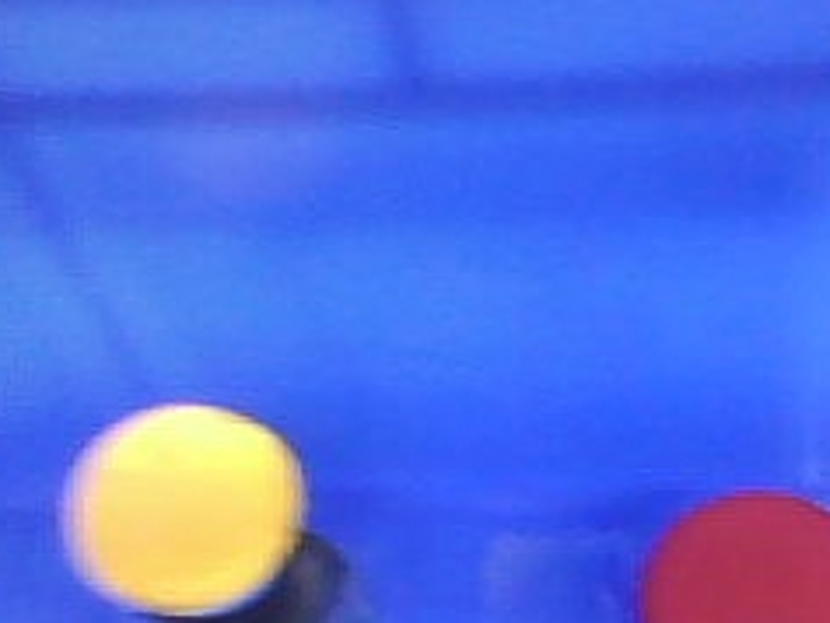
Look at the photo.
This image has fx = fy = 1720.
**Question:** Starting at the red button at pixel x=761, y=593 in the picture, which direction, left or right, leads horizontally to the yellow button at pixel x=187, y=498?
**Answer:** left

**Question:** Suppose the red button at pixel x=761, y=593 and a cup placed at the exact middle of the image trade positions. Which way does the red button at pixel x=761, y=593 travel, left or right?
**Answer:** left

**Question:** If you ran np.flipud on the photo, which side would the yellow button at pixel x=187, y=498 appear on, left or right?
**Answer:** left

